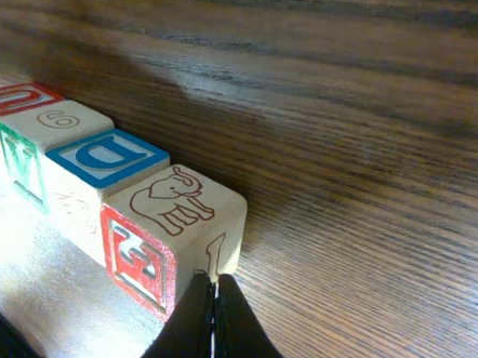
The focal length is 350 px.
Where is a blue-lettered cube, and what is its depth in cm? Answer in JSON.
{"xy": [104, 162], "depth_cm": 10.7}
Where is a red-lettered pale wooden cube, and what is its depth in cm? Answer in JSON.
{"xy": [174, 217], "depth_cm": 9.1}
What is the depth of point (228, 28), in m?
0.090
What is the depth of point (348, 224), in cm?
8.9
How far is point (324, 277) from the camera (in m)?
0.099
